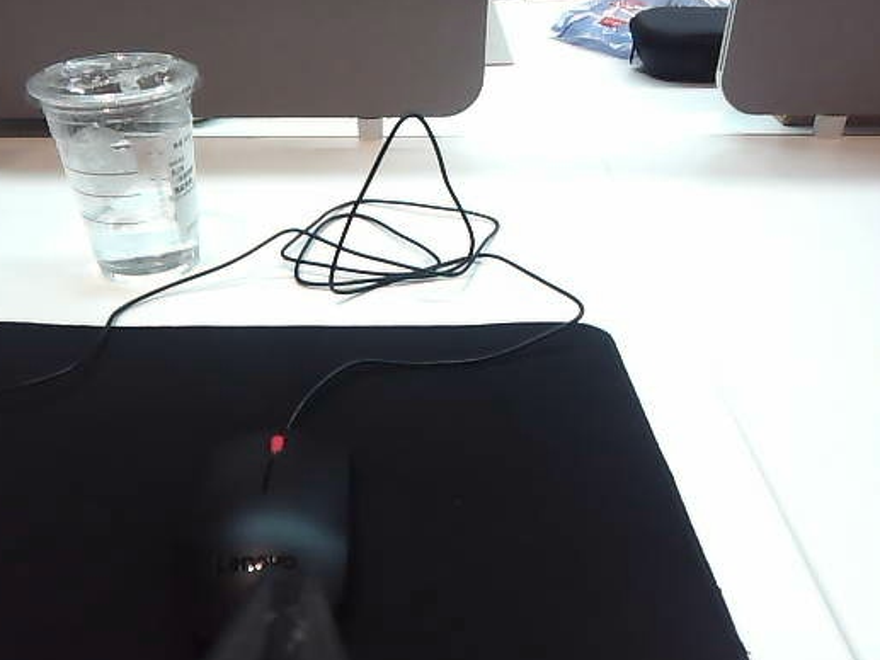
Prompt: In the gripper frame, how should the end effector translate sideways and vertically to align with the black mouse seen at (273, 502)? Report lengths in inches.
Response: The sideways and vertical offset from the gripper's axis to the black mouse seen at (273, 502) is 1.0 inches to the left and 4.6 inches down.

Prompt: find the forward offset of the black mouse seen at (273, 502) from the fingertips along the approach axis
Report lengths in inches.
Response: Projected onto the approach axis, the distance from the fingertips to the black mouse seen at (273, 502) comes to 5.1 inches.

